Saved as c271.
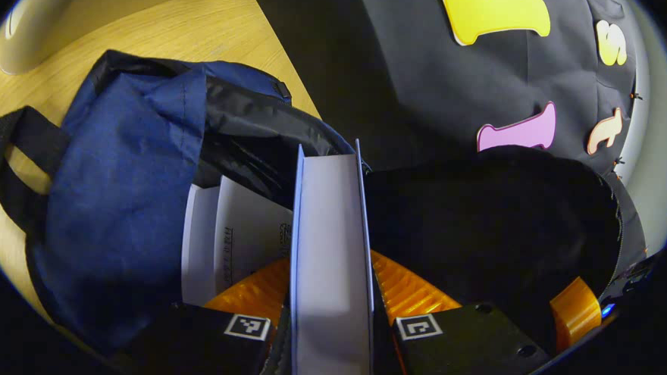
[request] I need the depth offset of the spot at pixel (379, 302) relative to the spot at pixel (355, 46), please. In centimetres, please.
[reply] around -26.4 centimeters
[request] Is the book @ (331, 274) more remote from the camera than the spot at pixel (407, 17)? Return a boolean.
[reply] false
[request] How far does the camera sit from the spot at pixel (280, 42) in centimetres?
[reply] around 35.3 centimeters
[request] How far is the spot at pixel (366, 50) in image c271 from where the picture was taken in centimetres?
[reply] around 36.7 centimeters
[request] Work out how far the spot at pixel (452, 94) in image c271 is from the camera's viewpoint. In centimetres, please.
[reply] around 43.0 centimeters
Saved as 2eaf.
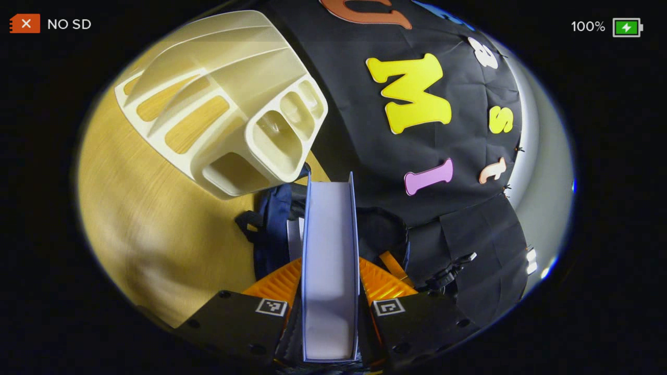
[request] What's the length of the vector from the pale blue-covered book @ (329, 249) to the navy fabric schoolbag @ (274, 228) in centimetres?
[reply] around 19.9 centimeters
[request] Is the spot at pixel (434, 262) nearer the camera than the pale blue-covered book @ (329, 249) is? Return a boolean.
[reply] false
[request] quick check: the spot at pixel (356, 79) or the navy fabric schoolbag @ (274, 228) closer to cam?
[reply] the navy fabric schoolbag @ (274, 228)
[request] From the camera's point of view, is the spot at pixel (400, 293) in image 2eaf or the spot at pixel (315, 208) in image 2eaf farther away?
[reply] the spot at pixel (315, 208) in image 2eaf
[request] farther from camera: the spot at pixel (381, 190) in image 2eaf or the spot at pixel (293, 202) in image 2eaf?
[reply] the spot at pixel (381, 190) in image 2eaf
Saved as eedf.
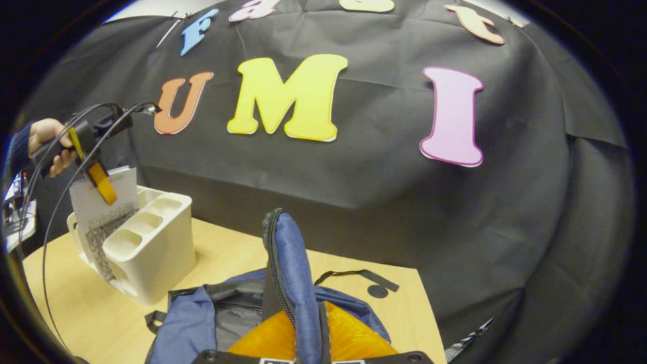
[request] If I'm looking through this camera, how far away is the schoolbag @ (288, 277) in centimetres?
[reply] around 11.8 centimeters
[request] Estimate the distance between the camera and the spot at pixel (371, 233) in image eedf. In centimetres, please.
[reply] around 54.5 centimeters
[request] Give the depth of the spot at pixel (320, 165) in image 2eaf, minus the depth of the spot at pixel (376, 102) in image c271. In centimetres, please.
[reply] 22.7 centimeters
